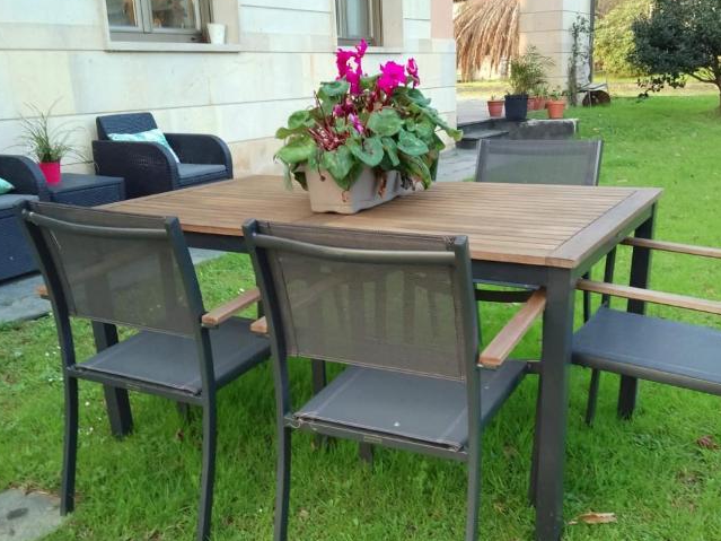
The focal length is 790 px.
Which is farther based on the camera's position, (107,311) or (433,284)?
(107,311)

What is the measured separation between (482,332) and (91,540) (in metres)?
1.81

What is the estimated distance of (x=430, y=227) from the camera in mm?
2191

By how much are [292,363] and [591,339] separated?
1322 mm

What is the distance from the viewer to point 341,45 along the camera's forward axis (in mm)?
8818

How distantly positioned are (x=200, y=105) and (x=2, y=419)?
4.50 metres

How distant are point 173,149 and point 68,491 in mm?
4470

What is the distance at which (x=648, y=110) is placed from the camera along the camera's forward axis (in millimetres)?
13976

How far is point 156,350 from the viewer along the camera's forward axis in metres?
2.29

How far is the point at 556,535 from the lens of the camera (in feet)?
6.38

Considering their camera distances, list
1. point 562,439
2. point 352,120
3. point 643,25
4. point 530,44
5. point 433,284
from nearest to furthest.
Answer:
point 433,284 < point 562,439 < point 352,120 < point 643,25 < point 530,44

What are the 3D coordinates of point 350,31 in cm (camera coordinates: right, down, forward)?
(-11, -275, 926)

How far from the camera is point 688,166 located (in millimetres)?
7993

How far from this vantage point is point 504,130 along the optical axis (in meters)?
11.4

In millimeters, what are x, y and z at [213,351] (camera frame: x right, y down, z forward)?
(-417, 233, 2252)

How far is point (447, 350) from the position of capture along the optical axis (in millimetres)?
1637

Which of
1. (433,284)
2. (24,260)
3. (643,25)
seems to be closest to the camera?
(433,284)

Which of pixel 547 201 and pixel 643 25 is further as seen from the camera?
pixel 643 25

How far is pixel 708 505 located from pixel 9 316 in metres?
3.26

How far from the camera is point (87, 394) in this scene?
2970 millimetres

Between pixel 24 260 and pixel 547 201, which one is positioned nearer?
pixel 547 201

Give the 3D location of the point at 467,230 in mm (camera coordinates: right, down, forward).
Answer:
(287, -104, 2110)

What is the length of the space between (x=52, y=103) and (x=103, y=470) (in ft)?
12.7
